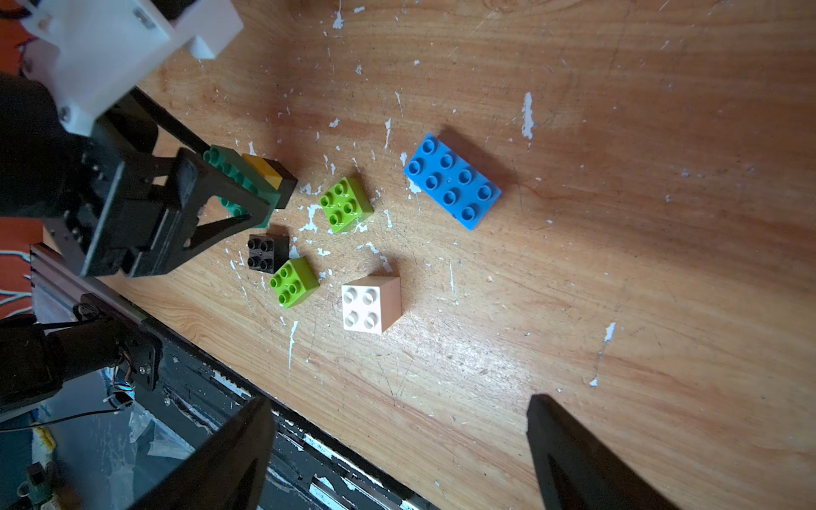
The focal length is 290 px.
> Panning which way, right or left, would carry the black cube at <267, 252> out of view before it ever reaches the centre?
Right
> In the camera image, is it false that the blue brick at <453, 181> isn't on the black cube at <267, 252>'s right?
Yes
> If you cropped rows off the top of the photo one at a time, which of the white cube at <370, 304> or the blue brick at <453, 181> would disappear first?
The blue brick
